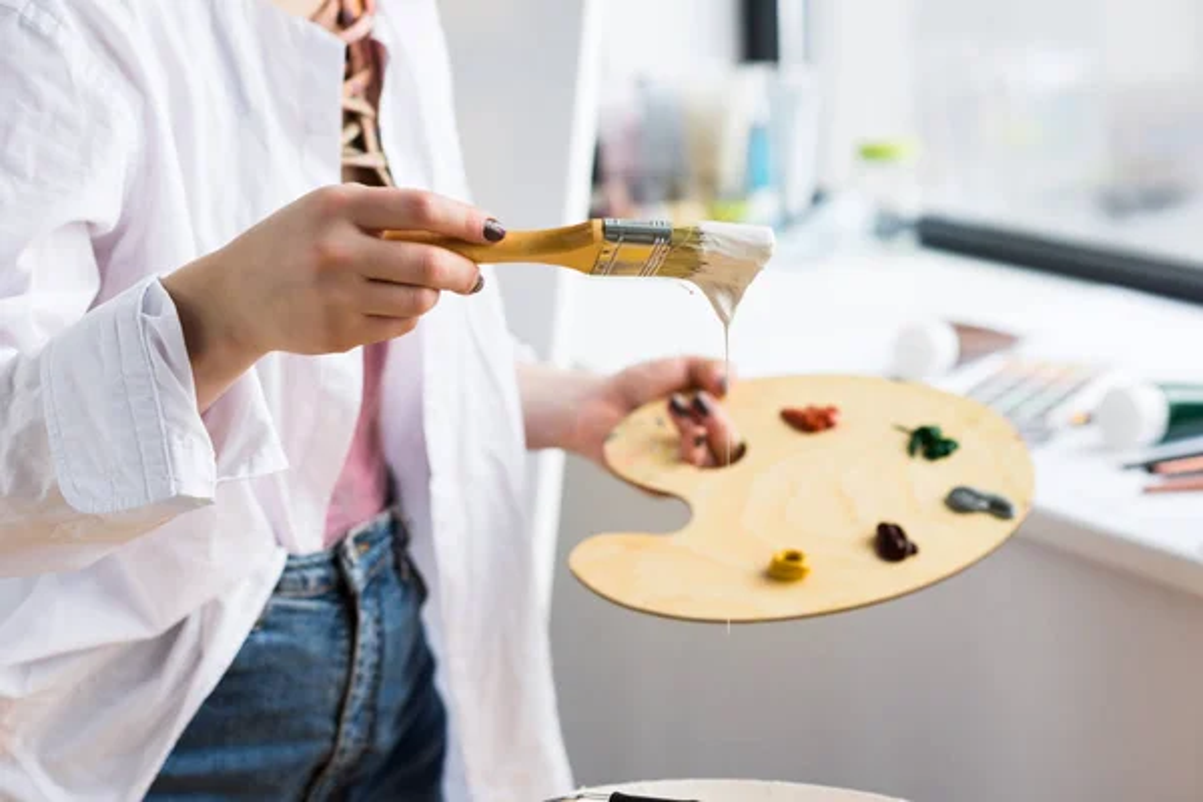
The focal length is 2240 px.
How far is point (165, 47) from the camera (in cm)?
117.7
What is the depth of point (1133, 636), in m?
1.457
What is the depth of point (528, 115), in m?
1.731
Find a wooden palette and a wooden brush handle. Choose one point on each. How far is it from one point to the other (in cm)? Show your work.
Wooden palette: at (807, 504), depth ≈ 127.1 cm
Wooden brush handle: at (522, 245), depth ≈ 106.9 cm
Difference across the image ≈ 20.3 cm
Depth difference = 127.1 − 106.9 = 20.2 cm
Distance = √(difference across the image² + depth difference²) = √(20.3² + 20.2²) = 28.6 cm
